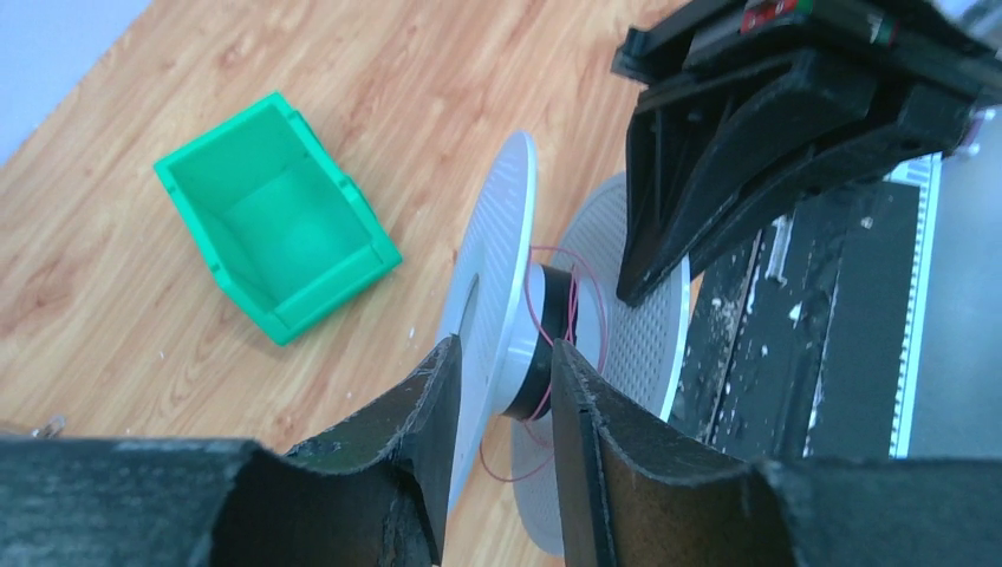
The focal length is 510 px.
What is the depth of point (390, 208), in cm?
47.7
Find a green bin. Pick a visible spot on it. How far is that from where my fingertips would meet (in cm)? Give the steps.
Where the fingertips would meet: at (505, 348), depth ≈ 14.9 cm
Green bin: at (293, 242), depth ≈ 46.7 cm
Ahead = object depth - fingertip depth = 46.7 - 14.9 = 31.8 cm
Right of the fingertips ≈ -19.7 cm
Down from the fingertips ≈ -5.9 cm
Straight-line distance = √(ahead² + right² + down²) = √(31.8² + (-19.7)² + (-5.9)²) = 37.9 cm
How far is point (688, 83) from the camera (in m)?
0.173
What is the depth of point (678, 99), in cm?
17.8
